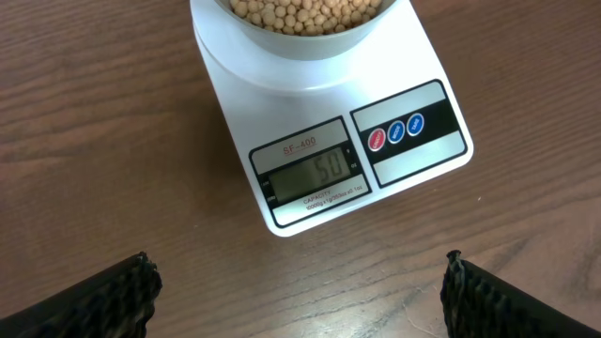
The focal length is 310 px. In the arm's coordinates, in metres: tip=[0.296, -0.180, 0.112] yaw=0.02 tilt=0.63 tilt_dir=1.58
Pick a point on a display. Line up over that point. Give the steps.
Display: pixel (322, 169)
Where the gripper would land: (299, 248)
Error right in the image ≈ 0.014 m
Error up in the image ≈ 0.053 m
Image right, in the arm's axes = (cos(yaw), sin(yaw)) = (cos(0.02), sin(0.02)) = (1.000, 0.020)
Image up, in the arm's axes = (-sin(yaw), cos(yaw)) = (-0.020, 1.000)
Move = error right * image right + error up * image up = 0.014 * (1.000, 0.020) + 0.053 * (-0.020, 1.000) = (0.013, 0.053) m
Goal = tip + move = (0.296, -0.180) + (0.013, 0.053) = (0.309, -0.127) m
Distance to move = sqrt(0.013^2 + 0.053^2) = 0.055 m
Lined up before the move (within 0.02 m)? 0.055 >= 0.02, so no
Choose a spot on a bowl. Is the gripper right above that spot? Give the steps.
Bowl: pixel (305, 48)
Where the gripper would land: (299, 248)
Error right in the image ≈ 0.001 m
Error up in the image ≈ 0.114 m
Image right, in the arm's axes = (cos(yaw), sin(yaw)) = (cos(0.02), sin(0.02)) = (1.000, 0.020)
Image up, in the arm's axes = (-sin(yaw), cos(yaw)) = (-0.020, 1.000)
Move = error right * image right + error up * image up = 0.001 * (1.000, 0.020) + 0.114 * (-0.020, 1.000) = (-0.001, 0.114) m
Goal = tip + move = (0.296, -0.180) + (-0.001, 0.114) = (0.295, -0.066) m
Distance to move = sqrt((-0.001)^2 + 0.114^2) = 0.114 m
Lined up (within 0.02 m)? 0.114 >= 0.02, so no
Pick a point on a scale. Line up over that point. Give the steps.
Scale: pixel (347, 126)
Where the gripper would land: (299, 248)
Error right in the image ≈ 0.032 m
Error up in the image ≈ 0.082 m
Image right, in the arm's axes = (cos(yaw), sin(yaw)) = (cos(0.02), sin(0.02)) = (1.000, 0.020)
Image up, in the arm's axes = (-sin(yaw), cos(yaw)) = (-0.020, 1.000)
Move = error right * image right + error up * image up = 0.032 * (1.000, 0.020) + 0.082 * (-0.020, 1.000) = (0.030, 0.083) m
Goal = tip + move = (0.296, -0.180) + (0.030, 0.083) = (0.326, -0.097) m
Distance to move = sqrt(0.030^2 + 0.083^2) = 0.088 m
Lined up before the move (within 0.02 m)? 0.088 >= 0.02, so no
